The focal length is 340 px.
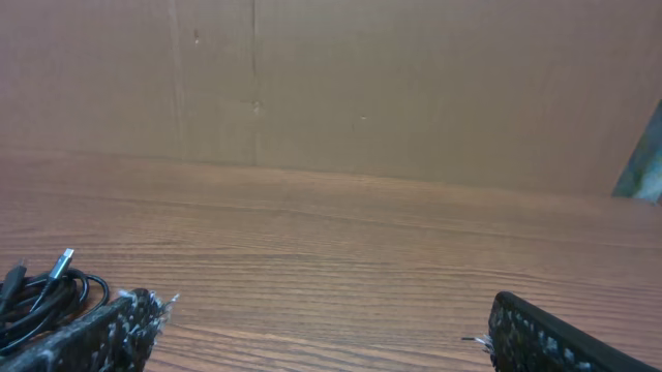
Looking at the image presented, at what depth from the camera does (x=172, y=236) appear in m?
0.426

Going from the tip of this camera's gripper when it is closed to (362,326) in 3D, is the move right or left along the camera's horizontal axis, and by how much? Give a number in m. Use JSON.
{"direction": "right", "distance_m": 0.033}

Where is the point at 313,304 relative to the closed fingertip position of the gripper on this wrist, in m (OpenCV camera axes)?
(-0.014, 0.086, 0.243)

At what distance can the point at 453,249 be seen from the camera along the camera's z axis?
17.07 inches

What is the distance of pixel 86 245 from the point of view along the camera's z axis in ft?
1.313

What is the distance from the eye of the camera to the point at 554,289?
375mm

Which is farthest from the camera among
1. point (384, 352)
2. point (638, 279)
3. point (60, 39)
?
point (60, 39)

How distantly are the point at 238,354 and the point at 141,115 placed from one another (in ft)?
1.688

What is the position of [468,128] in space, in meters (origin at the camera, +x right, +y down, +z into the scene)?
(0.245, -0.098, 0.584)

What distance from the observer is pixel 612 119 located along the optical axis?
0.559 meters

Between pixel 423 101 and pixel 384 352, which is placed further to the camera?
pixel 423 101

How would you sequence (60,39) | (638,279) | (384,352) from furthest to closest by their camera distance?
(60,39) > (638,279) > (384,352)

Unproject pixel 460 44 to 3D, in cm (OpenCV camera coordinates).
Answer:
(21.1, -22.3, 53.1)

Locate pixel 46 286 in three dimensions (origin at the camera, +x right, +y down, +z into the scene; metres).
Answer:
(-0.252, 0.091, 0.297)

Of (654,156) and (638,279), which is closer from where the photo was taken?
(638,279)

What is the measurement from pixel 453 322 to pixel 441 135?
35.7cm

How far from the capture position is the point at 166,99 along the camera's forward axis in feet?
1.989

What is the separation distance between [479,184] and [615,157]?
0.766 ft

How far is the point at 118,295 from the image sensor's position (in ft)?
1.096

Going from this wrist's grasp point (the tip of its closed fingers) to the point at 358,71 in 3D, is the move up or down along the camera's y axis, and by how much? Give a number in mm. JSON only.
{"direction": "up", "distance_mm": 223}

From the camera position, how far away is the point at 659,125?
1.829 ft

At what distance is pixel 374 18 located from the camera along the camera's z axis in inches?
20.72

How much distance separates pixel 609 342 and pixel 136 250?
0.506 meters

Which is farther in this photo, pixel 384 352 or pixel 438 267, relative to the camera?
pixel 438 267

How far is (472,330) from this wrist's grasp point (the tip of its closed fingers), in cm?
28.2

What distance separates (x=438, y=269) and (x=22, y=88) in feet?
2.586

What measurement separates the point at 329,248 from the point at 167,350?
20.6 centimetres
